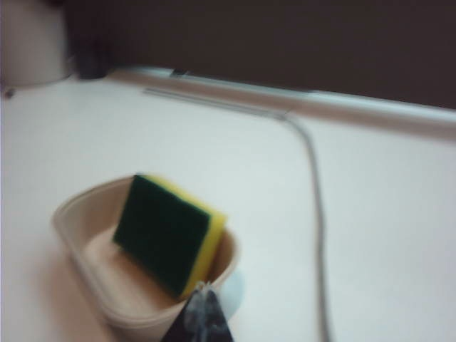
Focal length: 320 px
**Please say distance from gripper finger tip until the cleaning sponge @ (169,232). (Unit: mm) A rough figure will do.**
Estimated at 192 millimeters.

